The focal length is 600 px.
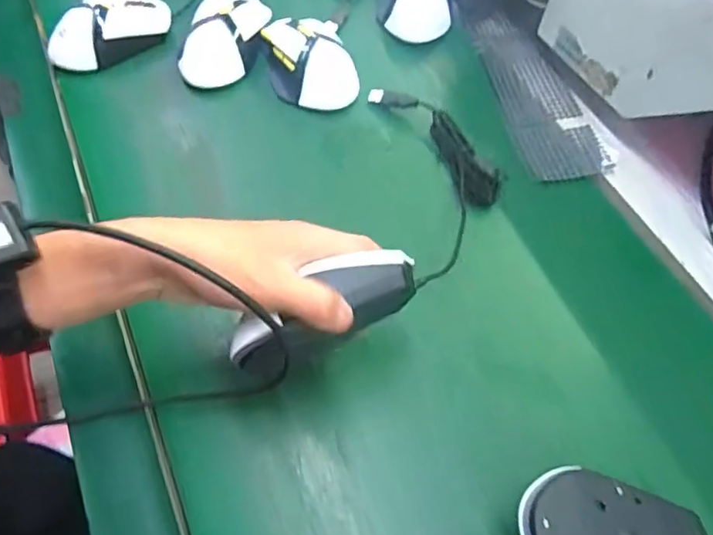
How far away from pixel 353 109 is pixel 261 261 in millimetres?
279

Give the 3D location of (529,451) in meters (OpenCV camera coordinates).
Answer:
(0.119, 0.127, 0.425)

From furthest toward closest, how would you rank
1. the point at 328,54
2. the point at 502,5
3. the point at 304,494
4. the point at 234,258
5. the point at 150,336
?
the point at 502,5 > the point at 328,54 > the point at 150,336 > the point at 304,494 > the point at 234,258

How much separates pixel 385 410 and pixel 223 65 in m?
0.357

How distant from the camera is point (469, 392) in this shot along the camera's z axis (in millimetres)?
441

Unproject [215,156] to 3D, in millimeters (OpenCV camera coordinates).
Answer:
(-141, -111, 585)

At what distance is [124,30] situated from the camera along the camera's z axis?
0.570m

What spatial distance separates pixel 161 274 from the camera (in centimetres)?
32.7

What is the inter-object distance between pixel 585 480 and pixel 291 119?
389mm

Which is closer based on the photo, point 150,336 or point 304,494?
point 304,494

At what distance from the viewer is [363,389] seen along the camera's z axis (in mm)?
451

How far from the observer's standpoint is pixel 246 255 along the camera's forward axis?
1.076ft

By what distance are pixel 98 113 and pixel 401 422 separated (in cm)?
42.3

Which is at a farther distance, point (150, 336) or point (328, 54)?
point (328, 54)

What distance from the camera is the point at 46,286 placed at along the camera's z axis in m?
0.318

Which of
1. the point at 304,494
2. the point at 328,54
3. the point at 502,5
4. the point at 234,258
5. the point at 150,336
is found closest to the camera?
the point at 234,258

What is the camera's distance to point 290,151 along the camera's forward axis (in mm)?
569

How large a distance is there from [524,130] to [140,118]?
375 mm

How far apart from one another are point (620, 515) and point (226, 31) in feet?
1.641

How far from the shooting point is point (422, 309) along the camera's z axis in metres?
0.460

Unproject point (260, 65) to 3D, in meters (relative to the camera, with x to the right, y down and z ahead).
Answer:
(-0.095, -0.198, 0.577)

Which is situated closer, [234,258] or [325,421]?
[234,258]

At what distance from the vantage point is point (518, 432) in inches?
16.95
